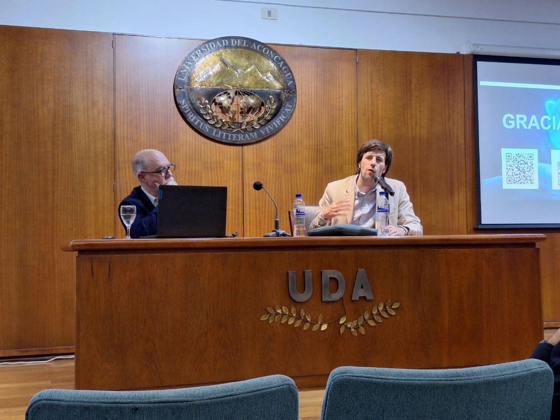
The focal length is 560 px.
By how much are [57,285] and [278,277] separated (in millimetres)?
2298

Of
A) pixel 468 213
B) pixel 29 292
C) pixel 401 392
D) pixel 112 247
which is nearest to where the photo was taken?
pixel 401 392

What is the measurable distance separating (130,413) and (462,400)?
0.54 m

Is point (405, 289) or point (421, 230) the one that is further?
point (421, 230)

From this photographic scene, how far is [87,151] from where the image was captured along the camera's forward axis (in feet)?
13.7

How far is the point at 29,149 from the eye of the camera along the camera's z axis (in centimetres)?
409

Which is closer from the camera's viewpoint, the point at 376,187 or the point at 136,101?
the point at 376,187

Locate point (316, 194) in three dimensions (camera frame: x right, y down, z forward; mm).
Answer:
(299, -123, 4587)

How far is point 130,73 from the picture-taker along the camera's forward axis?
14.0 feet

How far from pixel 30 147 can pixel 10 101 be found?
355 millimetres

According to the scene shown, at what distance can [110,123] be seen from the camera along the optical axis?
424cm

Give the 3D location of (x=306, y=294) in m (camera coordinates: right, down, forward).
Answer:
(0.12, 0.37, 2.49)

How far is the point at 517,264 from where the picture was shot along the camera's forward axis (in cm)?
272

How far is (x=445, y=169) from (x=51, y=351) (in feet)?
11.2

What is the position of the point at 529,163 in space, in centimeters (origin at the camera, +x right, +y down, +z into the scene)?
(224, -42, 503)

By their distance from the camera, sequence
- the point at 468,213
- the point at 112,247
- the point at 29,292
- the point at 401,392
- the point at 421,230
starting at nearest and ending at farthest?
1. the point at 401,392
2. the point at 112,247
3. the point at 421,230
4. the point at 29,292
5. the point at 468,213

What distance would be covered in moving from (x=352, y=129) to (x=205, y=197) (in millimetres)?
2371

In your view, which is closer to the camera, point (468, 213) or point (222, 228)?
point (222, 228)

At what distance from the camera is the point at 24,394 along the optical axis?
9.95ft

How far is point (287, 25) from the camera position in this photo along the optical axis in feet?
15.3

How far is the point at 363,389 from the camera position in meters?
0.91

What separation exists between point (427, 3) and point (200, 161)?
247 cm

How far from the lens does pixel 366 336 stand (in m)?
2.55
